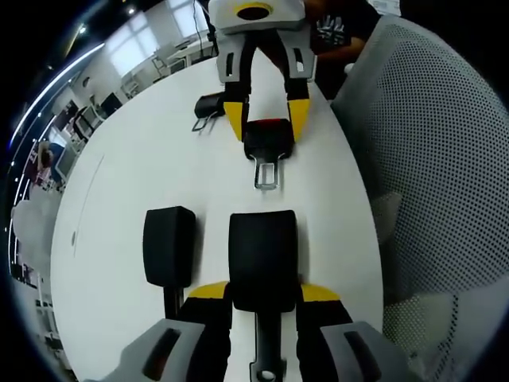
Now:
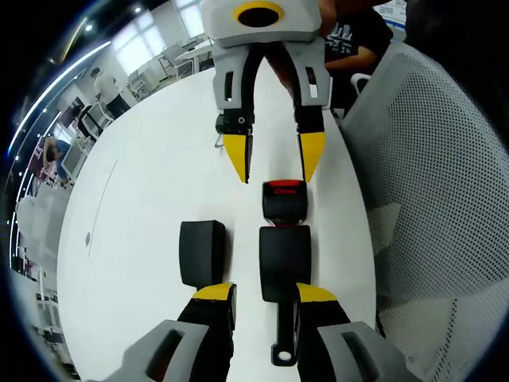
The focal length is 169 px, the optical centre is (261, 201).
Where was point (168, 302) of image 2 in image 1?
[137, 302]
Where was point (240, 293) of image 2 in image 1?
hidden
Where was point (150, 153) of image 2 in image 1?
[131, 144]
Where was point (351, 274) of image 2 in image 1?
[352, 271]
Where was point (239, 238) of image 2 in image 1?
[211, 227]
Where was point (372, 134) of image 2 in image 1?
[366, 109]
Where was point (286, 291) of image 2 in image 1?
[265, 293]
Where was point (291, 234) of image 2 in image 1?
[269, 217]
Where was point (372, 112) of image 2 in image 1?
[365, 86]
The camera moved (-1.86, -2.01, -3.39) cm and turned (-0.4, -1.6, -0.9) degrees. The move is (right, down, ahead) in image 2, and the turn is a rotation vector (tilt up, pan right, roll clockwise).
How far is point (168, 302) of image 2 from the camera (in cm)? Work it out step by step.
Same point in image 1: (137, 302)
Lens distortion: too large to triangulate
Depth ~ 17.0 cm
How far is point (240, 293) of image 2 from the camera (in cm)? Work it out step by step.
Same point in image 1: hidden, so can't triangulate
Depth ~ 16.6 cm
